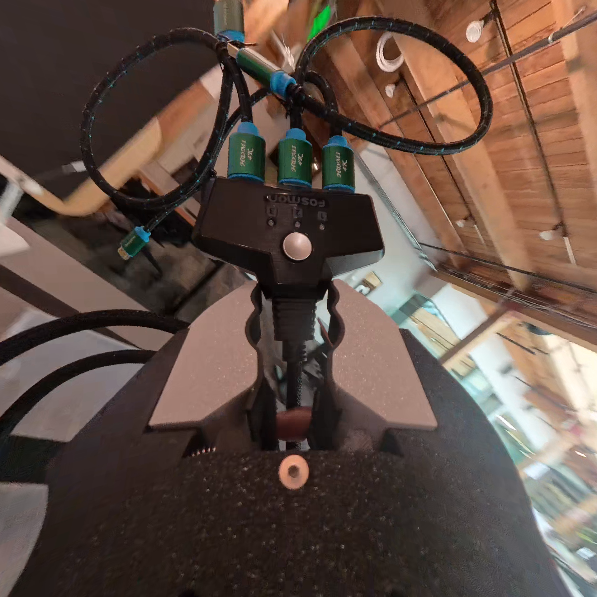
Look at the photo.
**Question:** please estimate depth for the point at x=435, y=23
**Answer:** Roughly 235.6 centimetres.

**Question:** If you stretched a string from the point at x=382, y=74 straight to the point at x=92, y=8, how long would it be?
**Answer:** Roughly 410.9 centimetres.

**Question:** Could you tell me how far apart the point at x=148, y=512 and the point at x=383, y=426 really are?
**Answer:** Roughly 5.2 centimetres.

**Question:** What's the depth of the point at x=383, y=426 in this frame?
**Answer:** Roughly 6.3 centimetres.

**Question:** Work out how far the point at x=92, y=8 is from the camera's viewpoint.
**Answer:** Roughly 38.0 centimetres.

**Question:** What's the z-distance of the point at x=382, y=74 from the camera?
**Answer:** Roughly 330.8 centimetres.

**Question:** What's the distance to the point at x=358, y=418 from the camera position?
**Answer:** Roughly 6.7 centimetres.

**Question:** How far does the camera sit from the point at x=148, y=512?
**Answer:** Roughly 4.4 centimetres.

